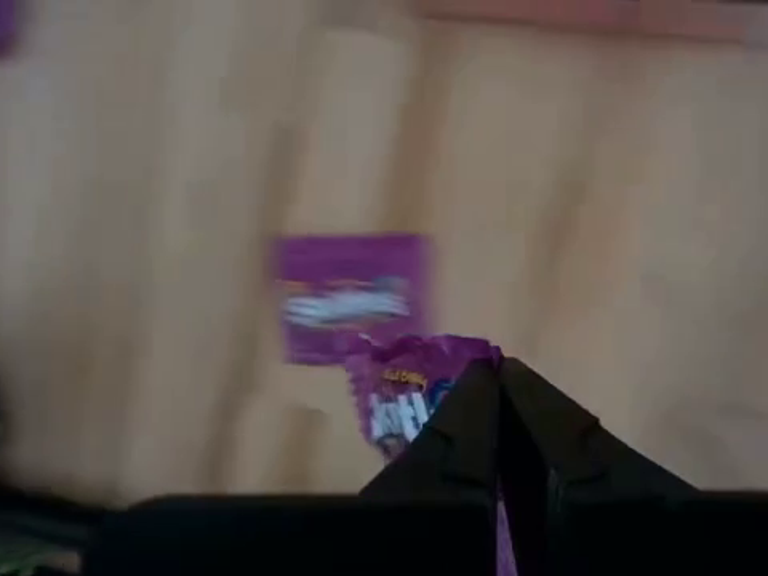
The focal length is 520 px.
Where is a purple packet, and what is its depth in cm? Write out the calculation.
Position in the image: (351, 277)
Edge pixels: (282, 300), (426, 300)
Apparent span = 426 − 282 = 144 px
True span ≈ 8.0 cm
Distance = focal length × true span / apparent span = 520 × 8.0 / 144 = 28.9 cm
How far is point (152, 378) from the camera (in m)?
0.301
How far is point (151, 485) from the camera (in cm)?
31.7
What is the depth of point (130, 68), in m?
0.263
